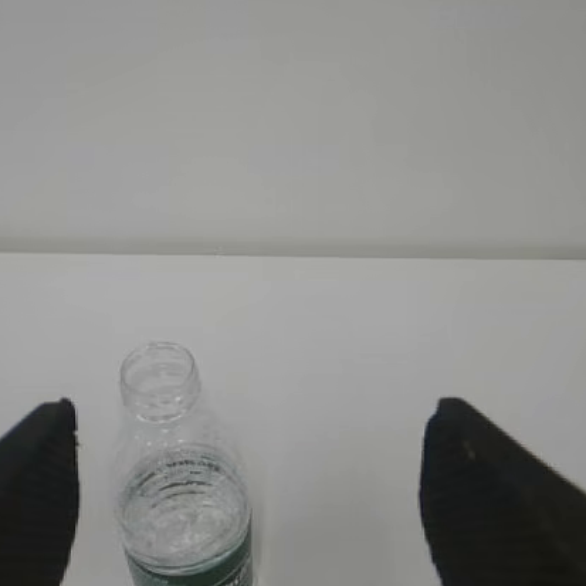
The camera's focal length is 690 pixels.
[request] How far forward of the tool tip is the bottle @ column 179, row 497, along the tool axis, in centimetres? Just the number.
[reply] 12.9
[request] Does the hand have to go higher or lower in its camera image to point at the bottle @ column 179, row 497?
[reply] down
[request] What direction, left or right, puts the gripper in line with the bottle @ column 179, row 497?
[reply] left
